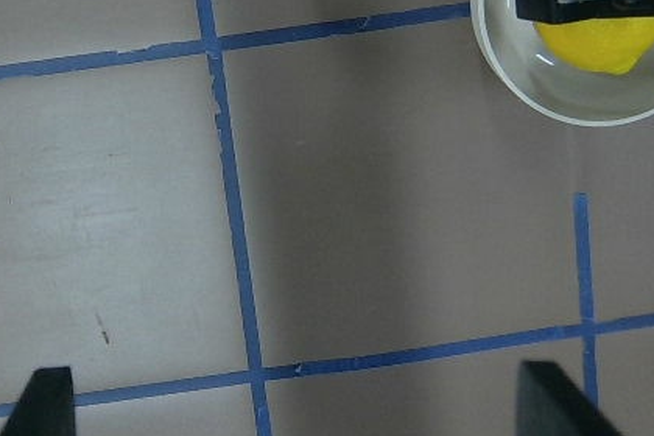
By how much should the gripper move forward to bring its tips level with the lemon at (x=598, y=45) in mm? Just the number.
272
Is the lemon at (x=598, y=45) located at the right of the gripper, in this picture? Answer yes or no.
Yes.
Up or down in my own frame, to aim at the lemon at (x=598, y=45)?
up
